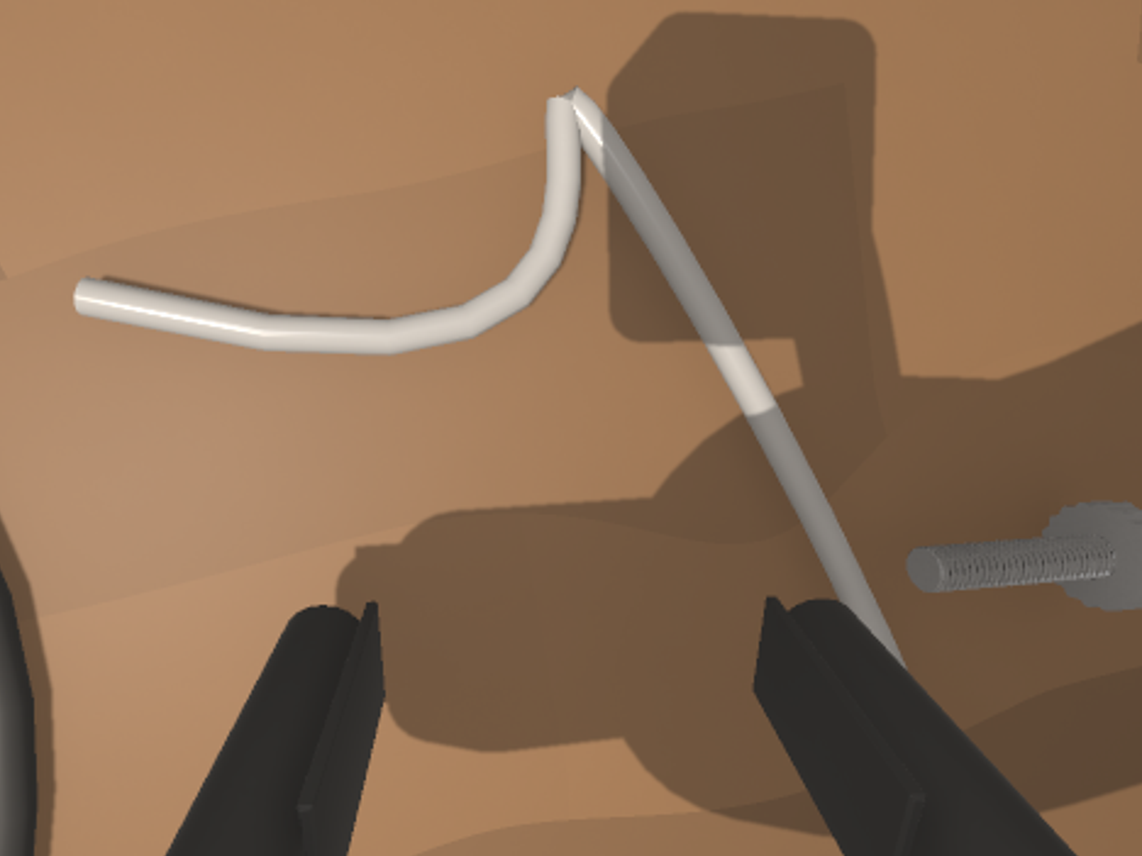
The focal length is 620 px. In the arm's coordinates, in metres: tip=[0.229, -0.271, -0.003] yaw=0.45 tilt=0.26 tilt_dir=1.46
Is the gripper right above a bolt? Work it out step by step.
Bolt: pixel (1096, 554)
Spot straight below the gripper: (544, 600)
Gap right in the picture ≈ 0.095 m
Gap up in the picture ≈ 0.008 m
Picture right, in the arm's axes = (cos(yaw), sin(yaw)) = (cos(0.45), sin(0.45)) = (0.900, 0.435)
Picture up, in the arm's axes = (-sin(yaw), cos(yaw)) = (-0.435, 0.900)
Move = gap right × picture right + gap up × picture up = 0.095 × (0.900, 0.435) + 0.008 × (-0.435, 0.900) = (0.082, 0.049) m
New position = tip + move = (0.229, -0.271) + (0.082, 0.049) = (0.311, -0.222) m
Length of the move = √(0.082² + 0.049²) = 0.096 m
Lined up (within 0.02 m)? 0.096 ≥ 0.02, so no
